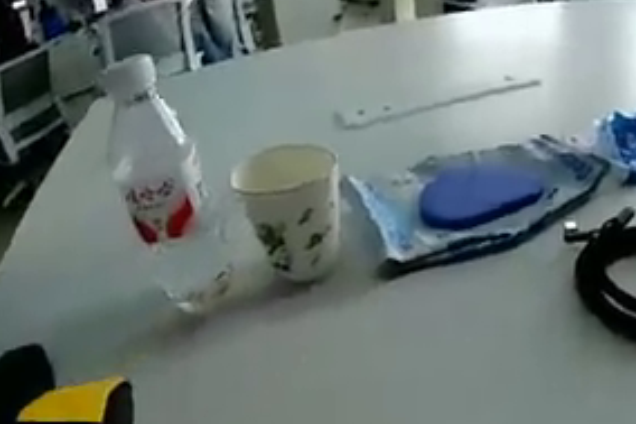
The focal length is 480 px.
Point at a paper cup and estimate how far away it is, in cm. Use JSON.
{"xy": [296, 198], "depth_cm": 29.3}
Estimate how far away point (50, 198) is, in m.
0.519
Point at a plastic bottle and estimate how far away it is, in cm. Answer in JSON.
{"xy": [155, 171], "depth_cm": 26.3}
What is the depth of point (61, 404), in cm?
8.3
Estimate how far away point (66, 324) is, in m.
0.309
